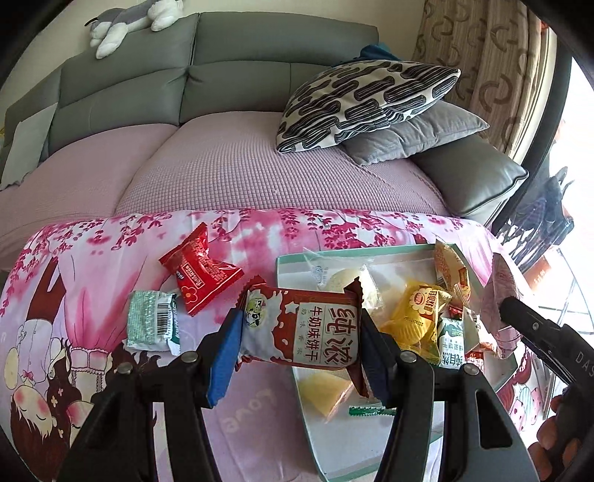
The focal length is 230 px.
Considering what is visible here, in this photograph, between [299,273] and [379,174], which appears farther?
[379,174]

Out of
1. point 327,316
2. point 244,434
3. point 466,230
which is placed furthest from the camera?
point 466,230

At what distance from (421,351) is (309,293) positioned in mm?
152

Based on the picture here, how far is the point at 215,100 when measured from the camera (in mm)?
643

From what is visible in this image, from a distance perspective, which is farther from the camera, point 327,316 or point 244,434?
point 244,434

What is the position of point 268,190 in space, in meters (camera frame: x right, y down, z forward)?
(-0.046, -0.110, 0.372)

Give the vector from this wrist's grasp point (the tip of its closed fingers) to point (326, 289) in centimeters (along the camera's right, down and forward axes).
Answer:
(3.1, 0.0, 9.8)

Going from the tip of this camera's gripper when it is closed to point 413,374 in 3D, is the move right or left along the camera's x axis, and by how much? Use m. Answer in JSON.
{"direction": "right", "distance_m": 0.041}

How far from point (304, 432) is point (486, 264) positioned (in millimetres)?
423

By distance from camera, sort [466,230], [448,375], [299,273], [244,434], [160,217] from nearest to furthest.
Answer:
1. [448,375]
2. [244,434]
3. [299,273]
4. [160,217]
5. [466,230]

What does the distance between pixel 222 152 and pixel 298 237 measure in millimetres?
275

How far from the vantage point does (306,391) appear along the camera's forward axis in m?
0.168

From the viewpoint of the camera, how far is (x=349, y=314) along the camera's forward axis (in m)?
0.105

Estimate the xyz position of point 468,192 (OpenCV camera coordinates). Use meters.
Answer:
(0.412, -0.149, 0.415)

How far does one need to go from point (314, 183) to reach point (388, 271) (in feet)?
0.678

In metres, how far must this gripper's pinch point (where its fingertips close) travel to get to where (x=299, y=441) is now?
0.131

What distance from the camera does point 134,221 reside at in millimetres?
287

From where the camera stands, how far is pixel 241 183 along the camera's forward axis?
1.222ft

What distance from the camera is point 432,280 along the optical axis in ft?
0.941

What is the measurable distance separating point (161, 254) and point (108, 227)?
140mm

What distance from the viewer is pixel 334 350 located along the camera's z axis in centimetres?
9.9

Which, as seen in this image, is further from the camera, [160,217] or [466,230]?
[466,230]

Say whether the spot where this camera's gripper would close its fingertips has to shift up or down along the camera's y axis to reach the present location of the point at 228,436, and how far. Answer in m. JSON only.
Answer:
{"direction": "down", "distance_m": 0.123}

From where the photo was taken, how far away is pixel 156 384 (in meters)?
0.062

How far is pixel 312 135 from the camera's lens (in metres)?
0.417

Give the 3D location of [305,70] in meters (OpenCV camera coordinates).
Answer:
(0.035, -0.685, 0.639)

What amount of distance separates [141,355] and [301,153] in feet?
1.458
